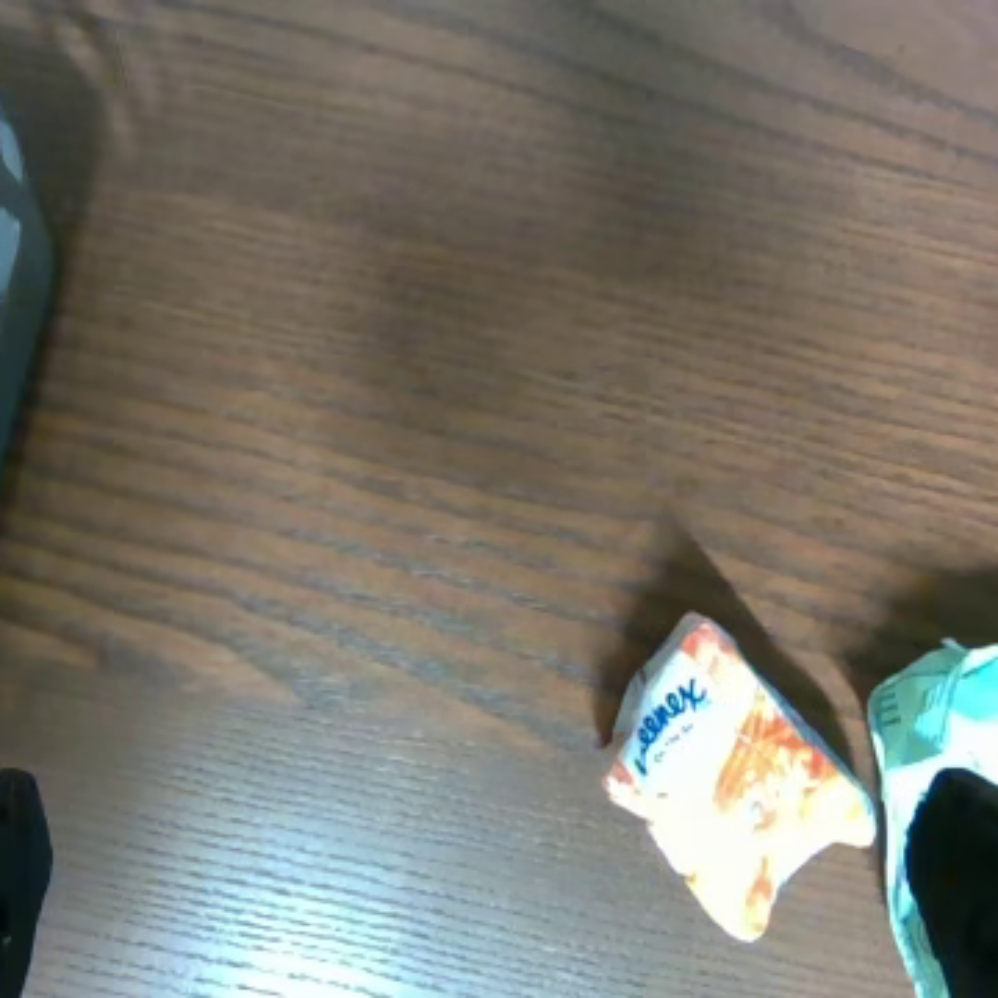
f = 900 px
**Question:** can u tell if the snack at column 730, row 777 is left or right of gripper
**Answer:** Right

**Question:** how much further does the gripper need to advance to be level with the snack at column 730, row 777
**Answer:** 9 cm

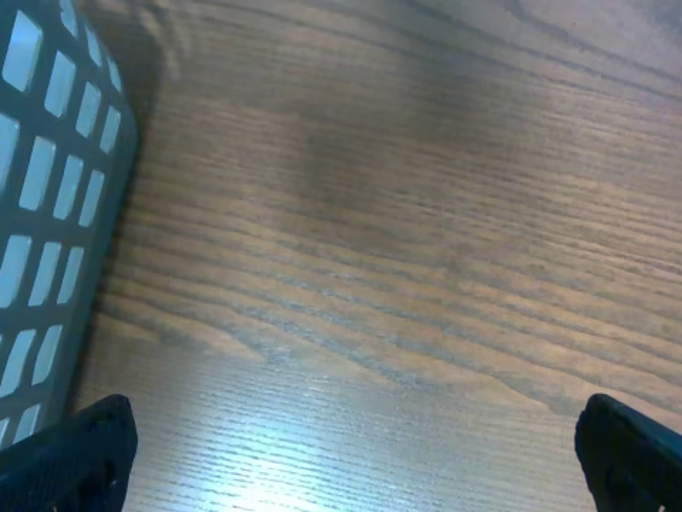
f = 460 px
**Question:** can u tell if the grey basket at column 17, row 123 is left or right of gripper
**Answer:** Left

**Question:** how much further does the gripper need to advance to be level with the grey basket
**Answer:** 8 cm

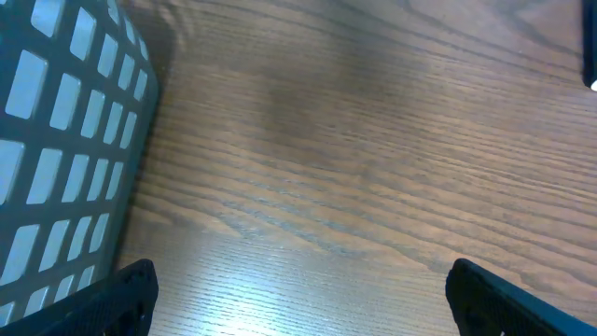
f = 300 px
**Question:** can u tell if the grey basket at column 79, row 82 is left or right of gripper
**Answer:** Left

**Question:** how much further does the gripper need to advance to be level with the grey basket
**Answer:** 8 cm

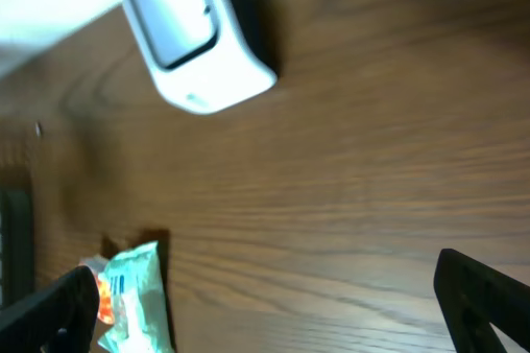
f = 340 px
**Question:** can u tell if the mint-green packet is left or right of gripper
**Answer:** Left

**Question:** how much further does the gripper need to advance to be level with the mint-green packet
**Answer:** 16 cm

